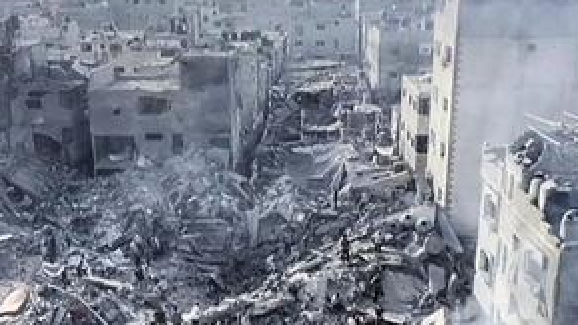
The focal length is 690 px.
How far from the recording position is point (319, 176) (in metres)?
38.7

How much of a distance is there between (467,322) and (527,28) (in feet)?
40.9

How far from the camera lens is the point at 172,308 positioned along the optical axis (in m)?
25.9

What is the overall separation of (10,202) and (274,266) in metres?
14.3

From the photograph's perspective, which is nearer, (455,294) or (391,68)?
(455,294)

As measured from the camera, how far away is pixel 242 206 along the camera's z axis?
33943mm

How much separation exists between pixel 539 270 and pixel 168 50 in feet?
113

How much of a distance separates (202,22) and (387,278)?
54519 millimetres

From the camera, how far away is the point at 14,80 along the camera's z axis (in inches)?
1466

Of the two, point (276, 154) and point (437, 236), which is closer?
point (437, 236)

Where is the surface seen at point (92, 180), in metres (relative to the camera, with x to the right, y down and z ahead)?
(-10.91, 0.99, 37.24)

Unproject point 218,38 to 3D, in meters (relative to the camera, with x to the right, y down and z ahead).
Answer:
(-5.73, -9.85, 54.59)

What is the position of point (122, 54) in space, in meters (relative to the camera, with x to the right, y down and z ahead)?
(-11.63, -7.51, 46.93)

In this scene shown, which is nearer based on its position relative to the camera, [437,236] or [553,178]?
[553,178]

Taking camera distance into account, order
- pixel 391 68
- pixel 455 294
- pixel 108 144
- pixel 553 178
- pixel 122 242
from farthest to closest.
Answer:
1. pixel 391 68
2. pixel 108 144
3. pixel 122 242
4. pixel 455 294
5. pixel 553 178

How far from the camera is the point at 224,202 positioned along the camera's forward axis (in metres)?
33.2

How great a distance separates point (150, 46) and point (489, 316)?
3456 centimetres

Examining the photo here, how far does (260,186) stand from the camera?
3740 cm

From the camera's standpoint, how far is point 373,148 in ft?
136

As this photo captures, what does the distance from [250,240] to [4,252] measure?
10.9 m

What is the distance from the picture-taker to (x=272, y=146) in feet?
149

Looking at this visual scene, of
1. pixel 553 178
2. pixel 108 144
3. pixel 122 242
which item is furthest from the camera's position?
pixel 108 144

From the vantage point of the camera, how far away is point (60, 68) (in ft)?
134
